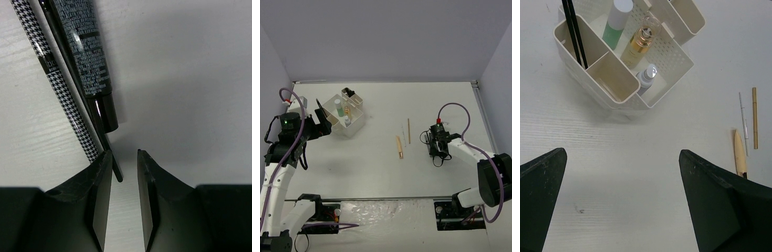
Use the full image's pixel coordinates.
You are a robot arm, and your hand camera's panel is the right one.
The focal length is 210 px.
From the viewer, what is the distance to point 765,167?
0.50 metres

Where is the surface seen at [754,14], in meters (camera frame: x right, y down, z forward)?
(0.290, -0.300, 0.574)

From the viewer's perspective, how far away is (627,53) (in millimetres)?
366

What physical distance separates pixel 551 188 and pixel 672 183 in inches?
12.59

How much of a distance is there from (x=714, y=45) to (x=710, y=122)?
0.628 feet

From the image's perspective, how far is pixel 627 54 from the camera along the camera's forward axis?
0.37 m

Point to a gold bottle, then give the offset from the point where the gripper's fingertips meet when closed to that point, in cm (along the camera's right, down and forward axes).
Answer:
(640, 45), offset (0.8, -15.1, 18.8)

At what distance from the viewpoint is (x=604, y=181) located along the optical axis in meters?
0.36

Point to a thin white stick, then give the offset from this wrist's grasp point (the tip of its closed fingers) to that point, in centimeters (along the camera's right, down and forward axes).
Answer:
[743, 124], offset (24.6, -2.3, 34.9)

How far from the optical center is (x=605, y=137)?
1.237 feet

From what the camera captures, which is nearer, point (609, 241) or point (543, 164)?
point (543, 164)

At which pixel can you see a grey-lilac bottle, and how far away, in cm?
(646, 79), 31.9 cm

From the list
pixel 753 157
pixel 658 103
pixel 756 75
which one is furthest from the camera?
pixel 756 75

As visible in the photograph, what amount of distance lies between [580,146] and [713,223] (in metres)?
0.30

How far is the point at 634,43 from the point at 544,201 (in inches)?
11.50

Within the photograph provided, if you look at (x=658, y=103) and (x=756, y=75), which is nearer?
(x=658, y=103)

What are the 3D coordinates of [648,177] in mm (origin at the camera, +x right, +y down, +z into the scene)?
(5, 99, 394)

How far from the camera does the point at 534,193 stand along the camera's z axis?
0.10 m

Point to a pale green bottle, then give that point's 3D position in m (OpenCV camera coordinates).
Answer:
(617, 21), at (-0.045, -0.163, 0.317)

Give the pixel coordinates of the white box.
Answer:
(621, 99)

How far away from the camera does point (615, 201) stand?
1.196 ft

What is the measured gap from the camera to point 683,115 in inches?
17.49
